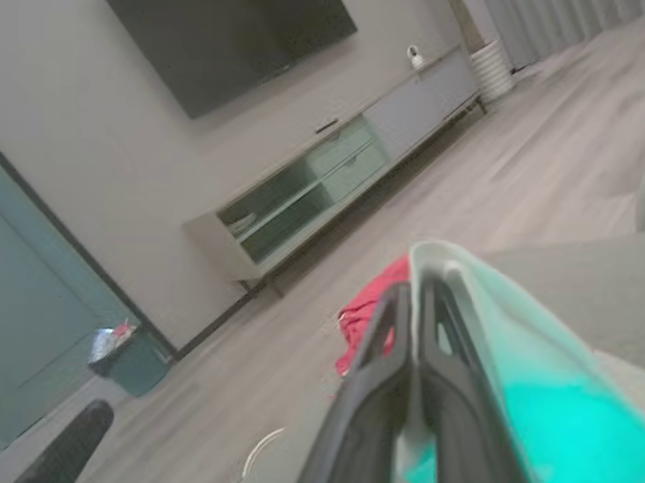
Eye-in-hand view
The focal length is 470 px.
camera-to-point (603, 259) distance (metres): 0.40
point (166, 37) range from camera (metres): 2.39
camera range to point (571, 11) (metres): 3.33
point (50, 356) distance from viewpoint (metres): 2.70
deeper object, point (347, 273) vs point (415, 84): point (415, 84)
